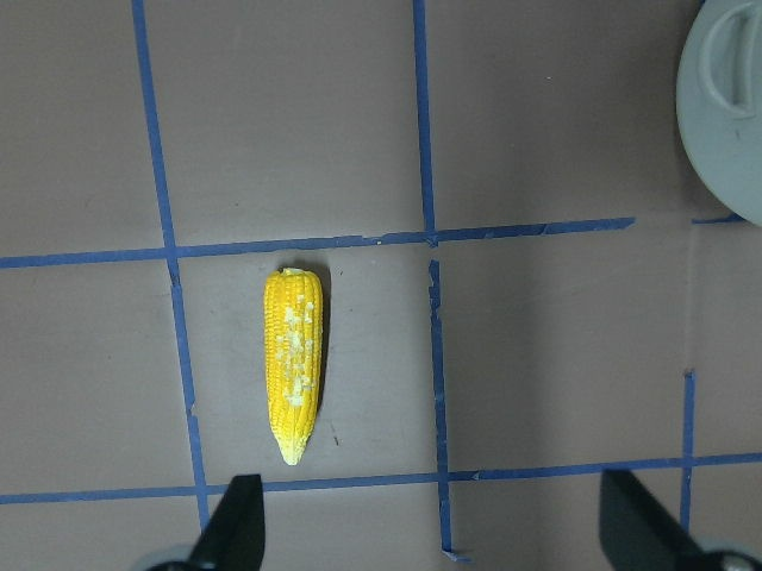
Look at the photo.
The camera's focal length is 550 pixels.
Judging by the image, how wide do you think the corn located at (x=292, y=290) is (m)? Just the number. 0.05
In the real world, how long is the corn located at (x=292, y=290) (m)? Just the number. 0.18
